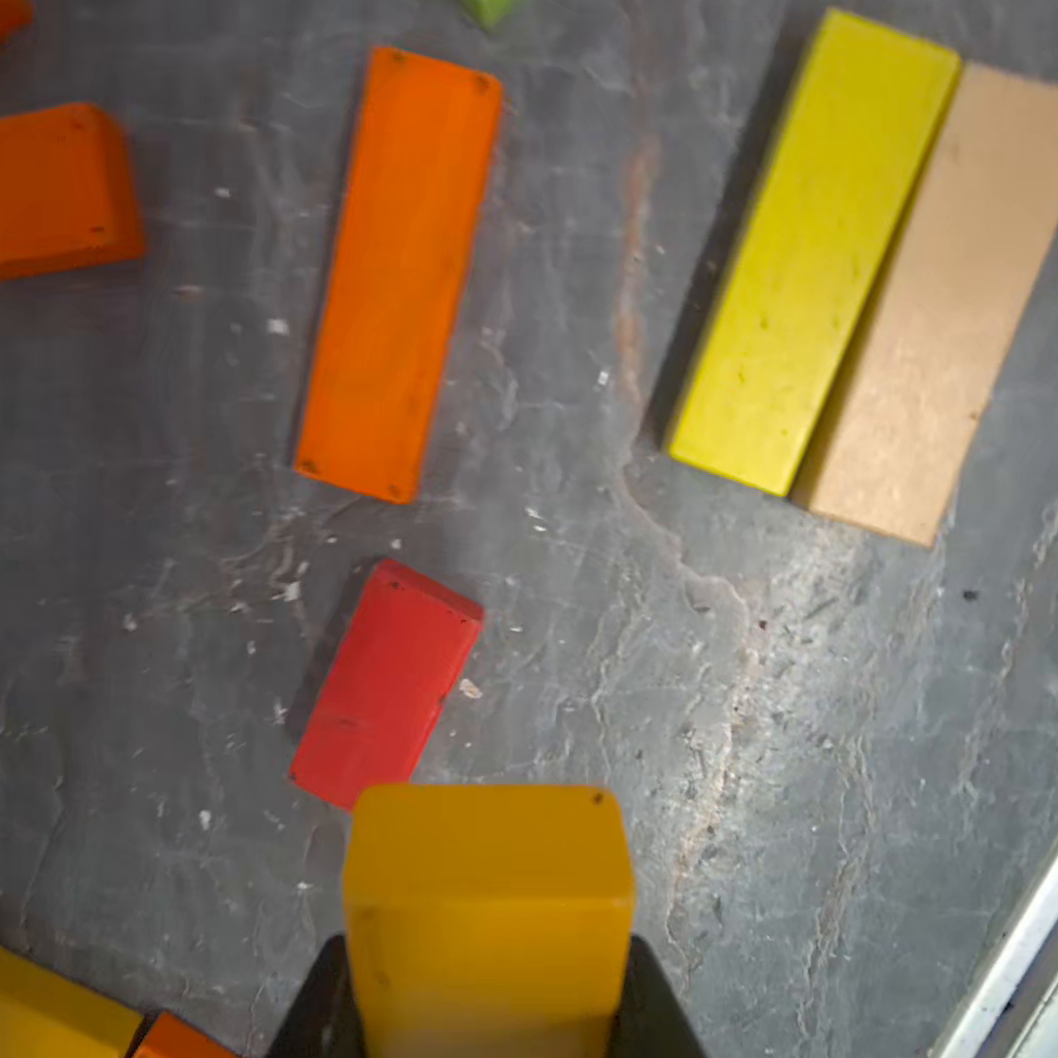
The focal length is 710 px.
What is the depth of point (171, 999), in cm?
21.9
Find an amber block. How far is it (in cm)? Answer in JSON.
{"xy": [488, 876], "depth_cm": 7.2}
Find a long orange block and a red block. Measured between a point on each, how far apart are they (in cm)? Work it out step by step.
Long orange block: at (395, 271), depth ≈ 15.9 cm
Red block: at (384, 683), depth ≈ 17.7 cm
Difference across the image ≈ 8.9 cm
Depth difference = 17.7 - 15.9 = 1.8 cm
Distance = sqrt(difference across the image^2 + depth difference^2) = sqrt(8.9^2 + 1.8^2) = 9.1 cm
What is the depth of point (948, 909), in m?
0.191
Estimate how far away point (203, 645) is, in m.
0.195
